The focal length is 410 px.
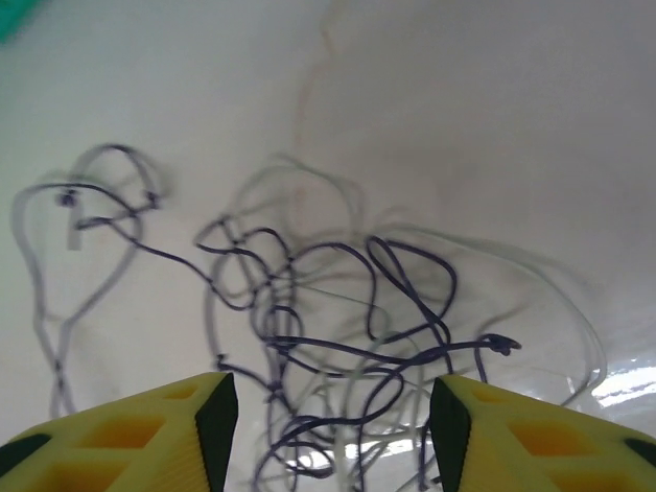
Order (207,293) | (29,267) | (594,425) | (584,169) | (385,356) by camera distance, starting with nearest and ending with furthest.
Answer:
1. (594,425)
2. (584,169)
3. (385,356)
4. (207,293)
5. (29,267)

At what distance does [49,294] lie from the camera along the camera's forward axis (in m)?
0.212

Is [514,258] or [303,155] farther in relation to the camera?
[303,155]

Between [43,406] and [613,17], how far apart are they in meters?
0.305

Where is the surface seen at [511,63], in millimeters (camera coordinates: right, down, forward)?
(59, -58, 130)

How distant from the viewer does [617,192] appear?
0.408ft

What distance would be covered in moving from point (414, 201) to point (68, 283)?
0.177 m

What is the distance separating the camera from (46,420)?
0.224 meters

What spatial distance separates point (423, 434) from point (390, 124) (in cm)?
11.4

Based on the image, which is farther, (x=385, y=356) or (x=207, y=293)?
(x=207, y=293)

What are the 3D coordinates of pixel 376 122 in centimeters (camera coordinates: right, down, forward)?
(1.7, -4.4, 14.6)

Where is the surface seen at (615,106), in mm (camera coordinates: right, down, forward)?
(87, -42, 122)

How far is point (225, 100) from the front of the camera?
16.5 cm

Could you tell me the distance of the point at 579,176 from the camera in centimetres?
12.7

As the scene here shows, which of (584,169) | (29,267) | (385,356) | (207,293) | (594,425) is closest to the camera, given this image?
(594,425)

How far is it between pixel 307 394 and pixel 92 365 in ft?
0.388

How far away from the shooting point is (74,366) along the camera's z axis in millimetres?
211

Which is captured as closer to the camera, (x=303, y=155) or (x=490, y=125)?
(x=490, y=125)

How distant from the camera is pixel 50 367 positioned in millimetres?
218

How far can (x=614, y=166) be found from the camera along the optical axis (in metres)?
0.124

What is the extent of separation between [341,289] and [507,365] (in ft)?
0.210

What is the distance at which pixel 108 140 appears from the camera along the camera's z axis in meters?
0.187
